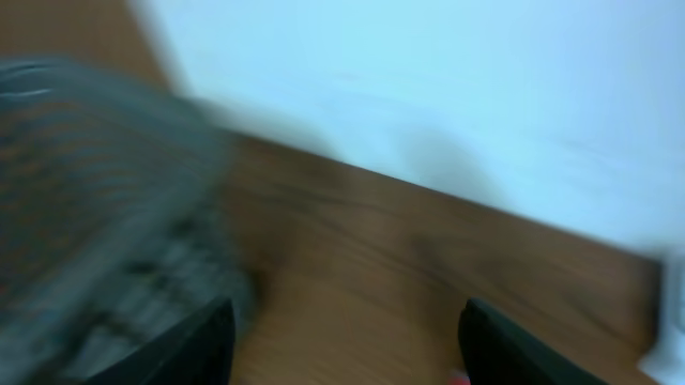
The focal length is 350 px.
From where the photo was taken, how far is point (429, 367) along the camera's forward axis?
0.391 m

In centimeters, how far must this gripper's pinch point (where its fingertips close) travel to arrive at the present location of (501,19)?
35.0

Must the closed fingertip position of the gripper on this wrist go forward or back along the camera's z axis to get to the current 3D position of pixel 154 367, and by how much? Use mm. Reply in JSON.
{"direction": "back", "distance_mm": 35}

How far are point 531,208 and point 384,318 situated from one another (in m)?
0.253

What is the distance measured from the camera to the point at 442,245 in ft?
1.607

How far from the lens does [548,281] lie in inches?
17.52

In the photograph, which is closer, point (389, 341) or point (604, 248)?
point (389, 341)

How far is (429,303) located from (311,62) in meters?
0.367

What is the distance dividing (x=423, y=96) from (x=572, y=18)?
0.571ft

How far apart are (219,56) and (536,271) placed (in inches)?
23.20

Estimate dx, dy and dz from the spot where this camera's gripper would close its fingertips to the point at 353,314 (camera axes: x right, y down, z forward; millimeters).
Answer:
(11, 119, 340)

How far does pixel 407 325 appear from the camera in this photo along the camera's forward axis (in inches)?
16.66

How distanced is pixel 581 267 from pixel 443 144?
0.242 m

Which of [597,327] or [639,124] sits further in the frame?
[597,327]

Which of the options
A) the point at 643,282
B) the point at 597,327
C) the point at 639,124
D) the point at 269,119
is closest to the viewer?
the point at 639,124

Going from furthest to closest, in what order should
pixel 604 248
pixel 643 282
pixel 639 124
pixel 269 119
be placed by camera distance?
pixel 269 119
pixel 604 248
pixel 643 282
pixel 639 124

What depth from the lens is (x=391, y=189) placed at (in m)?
0.562

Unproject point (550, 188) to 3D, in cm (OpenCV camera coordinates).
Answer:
(26.3, -0.6, 44.2)

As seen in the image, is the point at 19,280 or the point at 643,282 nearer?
the point at 19,280

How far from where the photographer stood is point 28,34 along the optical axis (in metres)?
0.454

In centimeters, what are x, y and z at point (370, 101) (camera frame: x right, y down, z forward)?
(3.6, -13.1, 49.3)

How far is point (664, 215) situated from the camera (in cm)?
39.0

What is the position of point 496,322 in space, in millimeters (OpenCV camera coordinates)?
(34, 29, 77)

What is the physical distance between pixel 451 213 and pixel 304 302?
0.821 feet

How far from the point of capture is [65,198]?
1.253 feet

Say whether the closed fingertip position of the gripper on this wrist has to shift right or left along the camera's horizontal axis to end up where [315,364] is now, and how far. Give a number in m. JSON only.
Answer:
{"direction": "left", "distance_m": 0.034}

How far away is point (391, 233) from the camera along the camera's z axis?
50.9 cm
